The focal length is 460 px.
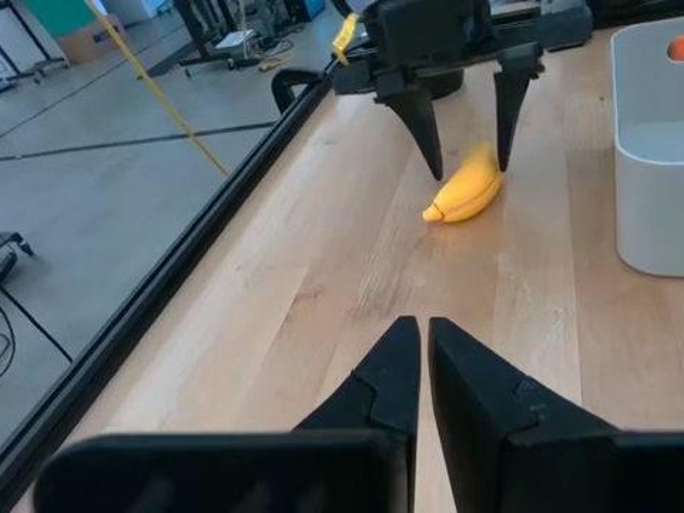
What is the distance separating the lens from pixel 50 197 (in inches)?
113.24

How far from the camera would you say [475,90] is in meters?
0.510

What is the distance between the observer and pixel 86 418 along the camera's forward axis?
0.315 metres

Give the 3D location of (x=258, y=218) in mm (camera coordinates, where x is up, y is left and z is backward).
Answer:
(35, 76, -440)

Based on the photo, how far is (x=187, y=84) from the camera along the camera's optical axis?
12.905 feet

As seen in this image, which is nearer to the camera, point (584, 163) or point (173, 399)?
point (173, 399)

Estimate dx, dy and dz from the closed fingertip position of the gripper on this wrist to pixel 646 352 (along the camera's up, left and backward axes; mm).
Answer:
(-29, -136, -114)

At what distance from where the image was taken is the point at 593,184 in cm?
33.2

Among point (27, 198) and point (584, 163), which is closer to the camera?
point (584, 163)

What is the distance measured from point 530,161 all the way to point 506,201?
5.8 centimetres

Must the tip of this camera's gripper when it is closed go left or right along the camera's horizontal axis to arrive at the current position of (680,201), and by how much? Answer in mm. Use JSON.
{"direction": "right", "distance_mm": 147}

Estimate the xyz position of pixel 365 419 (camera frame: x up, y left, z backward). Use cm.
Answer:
(-2.2, -0.3, -6.1)

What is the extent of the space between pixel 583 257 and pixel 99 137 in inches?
151.65

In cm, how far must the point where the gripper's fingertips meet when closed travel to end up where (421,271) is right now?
21.5

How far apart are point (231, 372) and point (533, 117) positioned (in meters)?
0.351

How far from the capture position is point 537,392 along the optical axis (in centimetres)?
6.6

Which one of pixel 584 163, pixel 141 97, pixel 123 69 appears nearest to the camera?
pixel 584 163

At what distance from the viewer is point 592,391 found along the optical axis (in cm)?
21.7

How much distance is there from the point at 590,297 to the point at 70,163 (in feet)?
11.907

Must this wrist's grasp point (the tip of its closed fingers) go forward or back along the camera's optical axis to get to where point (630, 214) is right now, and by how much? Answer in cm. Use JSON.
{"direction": "forward", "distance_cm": 13.0}

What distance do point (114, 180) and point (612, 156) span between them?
292.5 cm

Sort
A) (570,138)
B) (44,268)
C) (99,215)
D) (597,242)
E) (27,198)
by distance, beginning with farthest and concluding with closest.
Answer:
1. (27,198)
2. (99,215)
3. (44,268)
4. (570,138)
5. (597,242)

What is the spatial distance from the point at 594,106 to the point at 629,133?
0.239 ft

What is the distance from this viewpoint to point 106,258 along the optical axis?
83.96 inches

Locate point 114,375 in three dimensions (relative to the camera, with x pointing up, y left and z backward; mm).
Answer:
(-84, 159, -338)

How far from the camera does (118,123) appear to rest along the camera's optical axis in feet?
11.911
